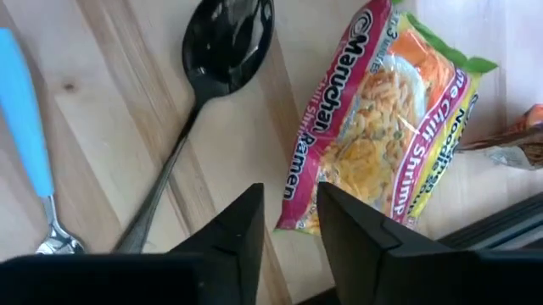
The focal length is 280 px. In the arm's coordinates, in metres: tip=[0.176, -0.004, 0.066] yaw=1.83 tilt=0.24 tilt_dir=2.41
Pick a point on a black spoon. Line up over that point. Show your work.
Black spoon: at (225, 38)
Where the gripper would land: (262, 151)
Gap right in the picture: about -0.022 m
Gap up in the picture: about 0.069 m
Picture right, in the arm's axes = (cos(yaw), sin(yaw)) = (cos(1.83), sin(1.83)) = (-0.256, 0.967)
Picture up, in the arm's axes = (-sin(yaw), cos(yaw)) = (-0.967, -0.256)
Move = gap right * picture right + gap up * picture up = -0.022 * (-0.256, 0.967) + 0.069 * (-0.967, -0.256) = (-0.061, -0.039) m
Target = tip + move = (0.176, -0.004) + (-0.061, -0.039) = (0.115, -0.043) m
Distance to move = sqrt((-0.061)^2 + (-0.039)^2) = 0.072 m
Already lined up (within 0.02 m)? 0.072 >= 0.02, so no
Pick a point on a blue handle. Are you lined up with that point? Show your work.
Blue handle: at (25, 127)
Where the gripper would land: (262, 151)
Gap right in the picture: about -0.128 m
Gap up in the picture: about 0.021 m
Picture right, in the arm's axes = (cos(yaw), sin(yaw)) = (cos(1.83), sin(1.83)) = (-0.256, 0.967)
Picture up, in the arm's axes = (-sin(yaw), cos(yaw)) = (-0.967, -0.256)
Move = gap right * picture right + gap up * picture up = -0.128 * (-0.256, 0.967) + 0.021 * (-0.967, -0.256) = (0.012, -0.129) m
Target = tip + move = (0.176, -0.004) + (0.012, -0.129) = (0.188, -0.133) m
Distance to move = sqrt(0.012^2 + (-0.129)^2) = 0.130 m
Lined up (within 0.02 m)? 0.130 >= 0.02, so no
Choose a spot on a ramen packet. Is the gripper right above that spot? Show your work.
Ramen packet: at (382, 135)
Where the gripper would land: (262, 151)
Gap right in the picture: about 0.054 m
Gap up in the picture: about 0.018 m
Picture right, in the arm's axes = (cos(yaw), sin(yaw)) = (cos(1.83), sin(1.83)) = (-0.256, 0.967)
Picture up, in the arm's axes = (-sin(yaw), cos(yaw)) = (-0.967, -0.256)
Move = gap right * picture right + gap up * picture up = 0.054 * (-0.256, 0.967) + 0.018 * (-0.967, -0.256) = (-0.031, 0.048) m
Target = tip + move = (0.176, -0.004) + (-0.031, 0.048) = (0.145, 0.044) m
Distance to move = sqrt((-0.031)^2 + 0.048^2) = 0.057 m
Lined up (within 0.02 m)? 0.057 >= 0.02, so no
